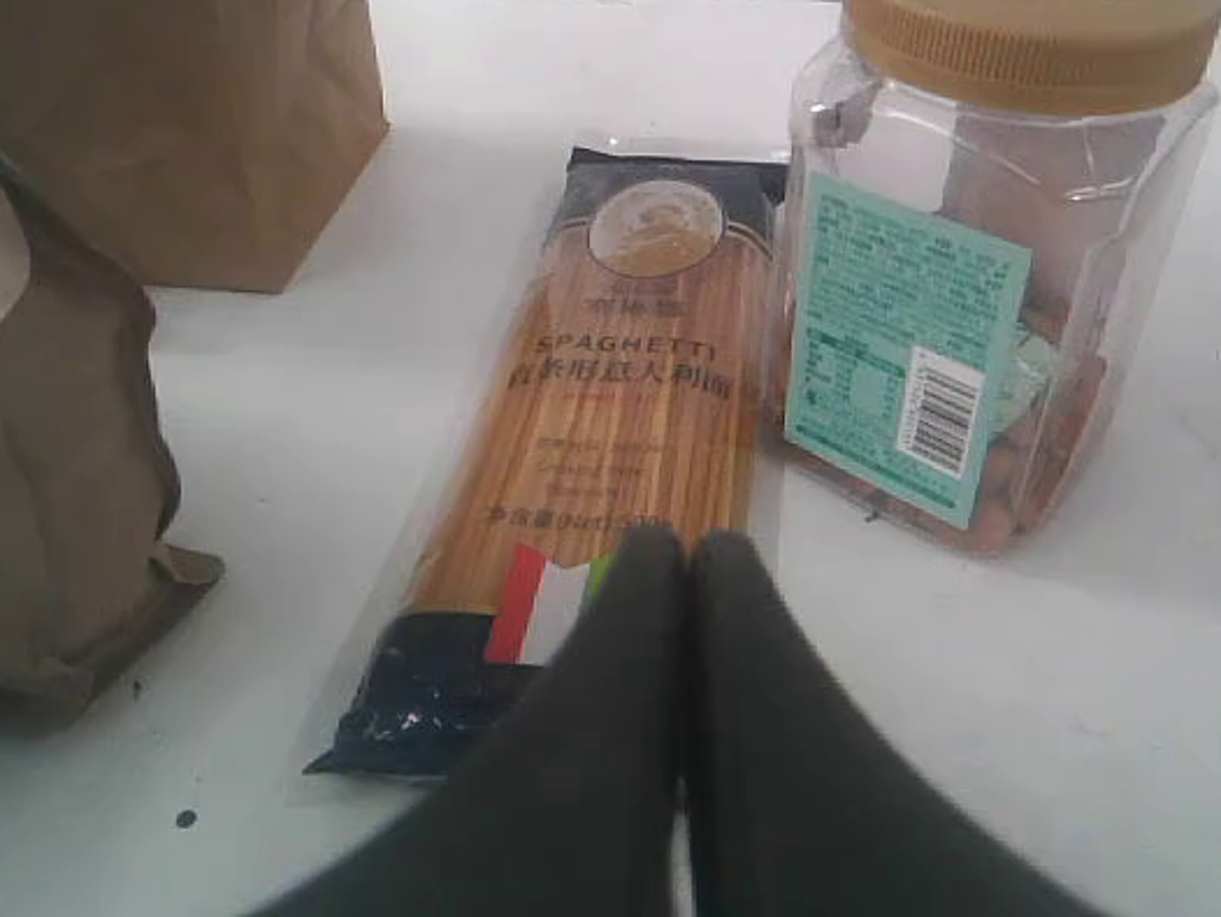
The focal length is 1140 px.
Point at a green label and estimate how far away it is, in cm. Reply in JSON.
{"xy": [911, 295], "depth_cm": 30.9}
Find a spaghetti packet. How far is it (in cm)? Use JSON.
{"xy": [616, 423], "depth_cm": 34.7}
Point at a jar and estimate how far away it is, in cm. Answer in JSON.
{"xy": [999, 121], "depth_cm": 27.2}
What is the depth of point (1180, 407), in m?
0.41
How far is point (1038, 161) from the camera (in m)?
0.27
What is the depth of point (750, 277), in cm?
41.6
